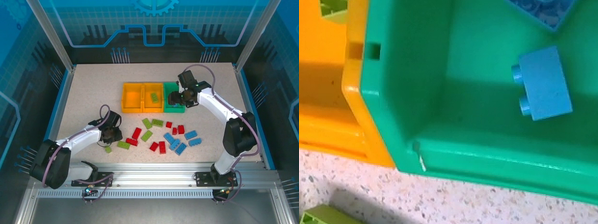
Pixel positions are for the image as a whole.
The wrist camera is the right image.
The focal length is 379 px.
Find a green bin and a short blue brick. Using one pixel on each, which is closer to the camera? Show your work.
Green bin: at (454, 30), depth ≈ 21.7 cm
Short blue brick: at (542, 83), depth ≈ 17.7 cm
Compare the depths: 17.7 < 21.7
Closer to the camera: short blue brick
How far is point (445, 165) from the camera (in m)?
0.183
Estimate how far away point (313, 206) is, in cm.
25.1
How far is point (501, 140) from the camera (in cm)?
18.2
